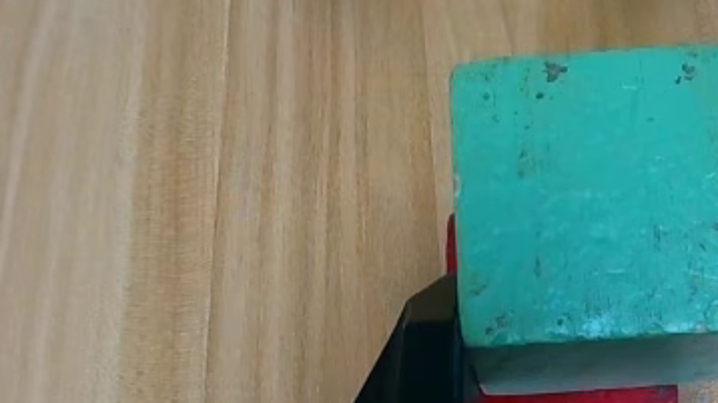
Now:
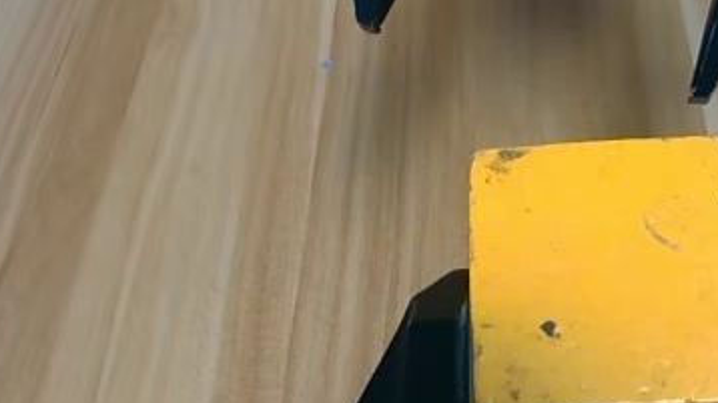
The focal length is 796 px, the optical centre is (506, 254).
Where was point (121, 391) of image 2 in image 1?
[18, 290]
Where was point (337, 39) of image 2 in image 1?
out of view
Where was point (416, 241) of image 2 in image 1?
[358, 85]
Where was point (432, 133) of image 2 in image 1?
out of view
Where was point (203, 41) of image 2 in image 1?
out of view
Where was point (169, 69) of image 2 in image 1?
out of view
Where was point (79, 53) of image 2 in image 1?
out of view
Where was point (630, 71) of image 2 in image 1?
out of view
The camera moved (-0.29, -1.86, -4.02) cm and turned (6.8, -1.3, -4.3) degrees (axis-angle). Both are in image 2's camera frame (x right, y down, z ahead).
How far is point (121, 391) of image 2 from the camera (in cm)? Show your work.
In image 1: (18, 290)
Lens distortion: too large to triangulate
Depth ≈ 24.1 cm
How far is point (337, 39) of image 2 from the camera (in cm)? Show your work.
In image 1: out of view, so can't triangulate
Depth ≈ 30.9 cm
